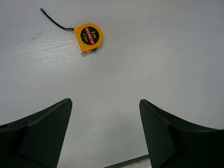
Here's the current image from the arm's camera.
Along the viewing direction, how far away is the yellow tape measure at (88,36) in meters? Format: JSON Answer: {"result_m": 0.293}
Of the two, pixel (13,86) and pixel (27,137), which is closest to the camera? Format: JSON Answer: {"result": "pixel (27,137)"}
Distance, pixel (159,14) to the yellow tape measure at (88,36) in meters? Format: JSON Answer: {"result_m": 0.191}
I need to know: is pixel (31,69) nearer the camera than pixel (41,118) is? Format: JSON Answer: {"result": false}
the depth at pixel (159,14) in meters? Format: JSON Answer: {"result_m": 0.338}
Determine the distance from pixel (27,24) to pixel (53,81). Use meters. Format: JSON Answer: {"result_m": 0.136}
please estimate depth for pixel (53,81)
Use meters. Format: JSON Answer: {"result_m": 0.301}
